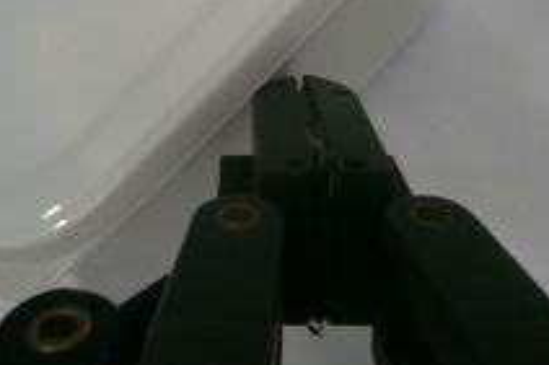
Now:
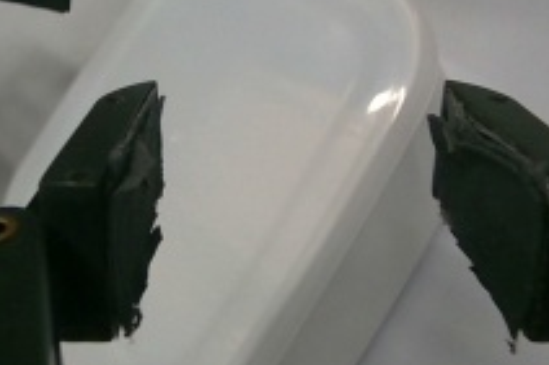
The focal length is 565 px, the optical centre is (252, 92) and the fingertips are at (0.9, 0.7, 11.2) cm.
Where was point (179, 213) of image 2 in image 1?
[61, 2]
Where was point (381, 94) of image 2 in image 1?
out of view
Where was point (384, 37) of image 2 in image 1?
out of view
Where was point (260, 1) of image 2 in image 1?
out of view
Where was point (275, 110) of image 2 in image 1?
out of view
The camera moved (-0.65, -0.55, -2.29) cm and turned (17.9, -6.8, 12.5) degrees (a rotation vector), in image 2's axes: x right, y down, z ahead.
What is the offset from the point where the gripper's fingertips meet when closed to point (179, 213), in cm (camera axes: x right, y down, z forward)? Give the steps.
In image 1: (61, 2)
Lens distortion: small
Without the rotation = (61, 2) rotated by (-17.9, 6.8, -12.5) degrees = (136, 214)
Shift in x = 136 - 179 = -43 px
Pixels from centre = 136 - 252 = -116 px
Depth = (focal length × move right - pixels from centre × move ahead) / shift = (565 × (-0.65) - (-116) × (-2.29)) / (-43) = (-367.25 - 265.64) / (-43) = -632.89 / (-43) = 14.7 cm
Right of the camera = (x - centre x) × depth / focal length = (179 - 252) × 14.7 / 565 = -1.9 cm
Down from the camera = (y - centre y) × depth / focal length = (213 - 92) × 14.7 / 565 = 3.1 cm
Offset = (right, down, depth) - fingertips = (-1.9, 3.1, 14.7) - (0.9, 0.7, 11.2) = (-2.8, 2.4, 3.5) cm
Between the fingers? no
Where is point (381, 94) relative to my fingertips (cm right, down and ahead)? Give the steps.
In image 1: out of view, so can't triangulate
Estimated depth ≈ 12.2 cm
Right of the camera = (x - centre x) × depth / focal length = (381 - 252) × 12.2 / 565 = 2.8 cm
Down from the camera = (y - centre y) × depth / focal length = (94 - 92) × 12.2 / 565 = 0.0 cm
Offset = (right, down, depth) - fingertips = (2.8, 0.0, 12.2) - (0.9, 0.7, 11.2) = (1.9, -0.7, 1.0) cm
Between the fingers? maybe
